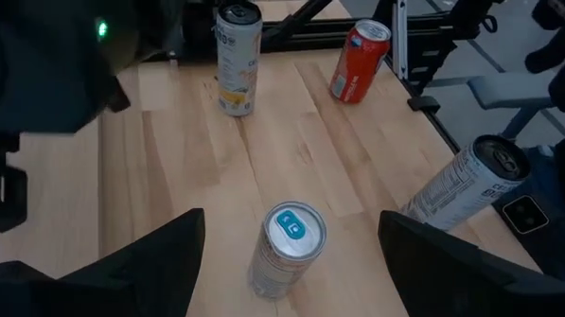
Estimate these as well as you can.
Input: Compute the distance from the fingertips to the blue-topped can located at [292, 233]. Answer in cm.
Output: 13.6
